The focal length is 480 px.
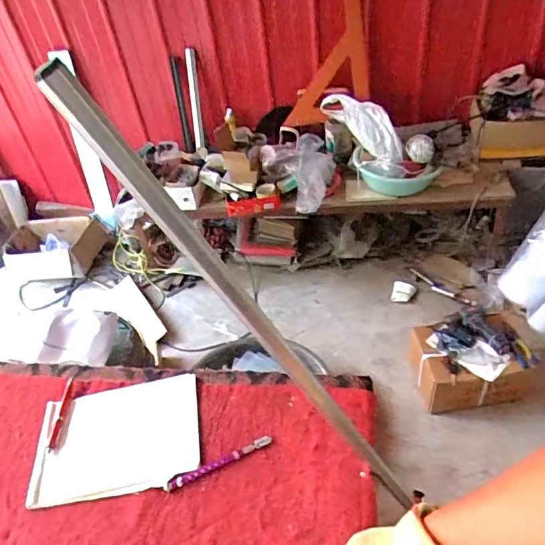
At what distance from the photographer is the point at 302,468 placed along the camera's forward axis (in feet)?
2.32

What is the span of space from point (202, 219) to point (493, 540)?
2168 mm

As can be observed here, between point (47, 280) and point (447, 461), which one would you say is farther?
point (47, 280)

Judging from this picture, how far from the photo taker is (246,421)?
0.78 metres

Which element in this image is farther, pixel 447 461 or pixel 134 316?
pixel 134 316

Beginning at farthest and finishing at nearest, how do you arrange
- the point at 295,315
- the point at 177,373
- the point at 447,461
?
the point at 295,315
the point at 447,461
the point at 177,373

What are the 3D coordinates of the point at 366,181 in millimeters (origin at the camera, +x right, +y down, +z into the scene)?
(441, -428, 2266)

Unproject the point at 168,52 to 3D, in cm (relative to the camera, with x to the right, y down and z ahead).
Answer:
(-53.2, -112.4, 247.1)

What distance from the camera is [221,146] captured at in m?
2.40

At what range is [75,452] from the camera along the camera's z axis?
0.78 meters

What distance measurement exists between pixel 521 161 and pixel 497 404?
53.92 inches

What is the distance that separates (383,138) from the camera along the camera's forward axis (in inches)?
91.84

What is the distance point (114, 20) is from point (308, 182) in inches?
49.53

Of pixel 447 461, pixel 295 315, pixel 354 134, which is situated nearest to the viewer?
pixel 447 461

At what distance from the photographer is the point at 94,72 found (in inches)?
100.30

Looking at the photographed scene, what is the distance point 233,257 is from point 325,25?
1238 mm

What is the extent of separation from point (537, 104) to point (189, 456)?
7.845ft

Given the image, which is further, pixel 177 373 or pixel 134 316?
pixel 134 316

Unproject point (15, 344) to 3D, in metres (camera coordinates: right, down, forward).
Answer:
(-1.153, 0.323, 2.172)

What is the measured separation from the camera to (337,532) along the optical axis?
0.64 meters

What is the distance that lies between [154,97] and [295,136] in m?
0.82

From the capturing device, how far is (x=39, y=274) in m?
2.66

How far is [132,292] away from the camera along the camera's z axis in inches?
96.67
